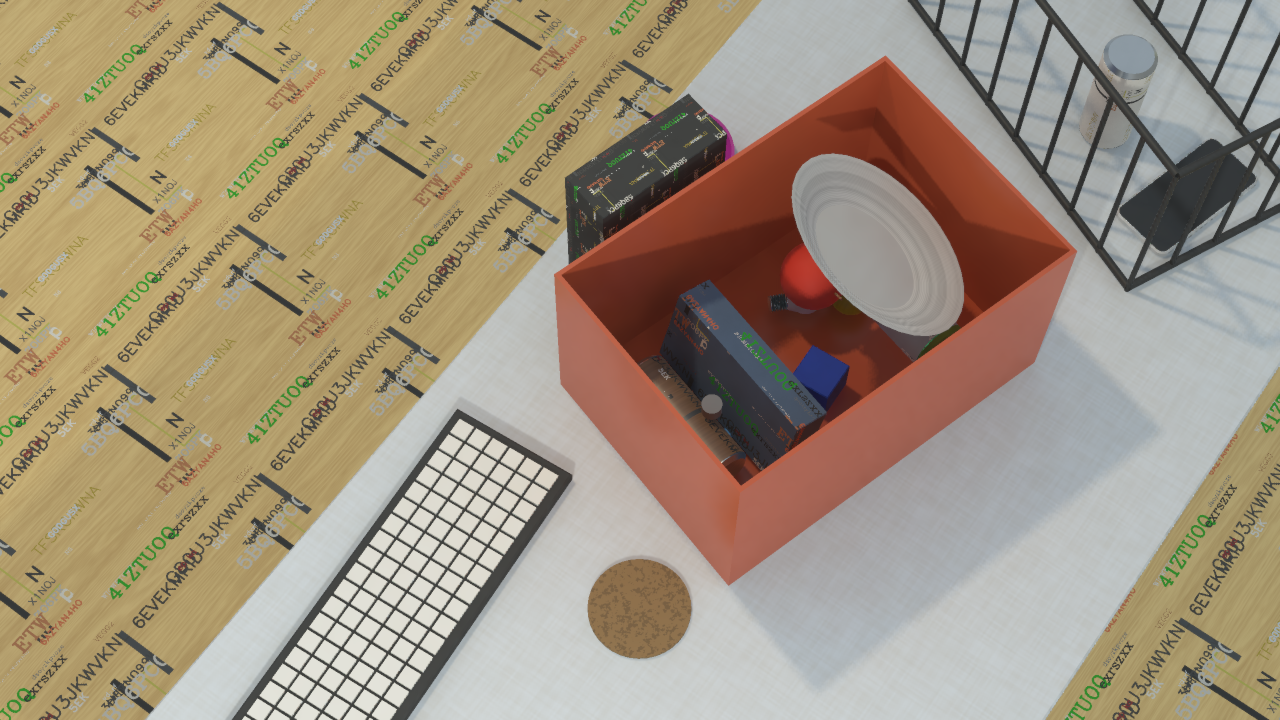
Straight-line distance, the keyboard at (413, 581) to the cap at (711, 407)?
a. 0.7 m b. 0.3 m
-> b
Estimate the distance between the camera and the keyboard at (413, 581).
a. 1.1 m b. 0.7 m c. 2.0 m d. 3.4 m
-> c
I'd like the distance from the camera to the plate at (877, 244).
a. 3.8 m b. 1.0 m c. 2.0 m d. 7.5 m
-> c
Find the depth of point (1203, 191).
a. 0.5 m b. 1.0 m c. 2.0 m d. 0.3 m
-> c
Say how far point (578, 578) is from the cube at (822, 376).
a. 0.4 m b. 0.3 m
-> b
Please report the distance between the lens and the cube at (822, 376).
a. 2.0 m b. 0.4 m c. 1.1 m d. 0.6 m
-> a
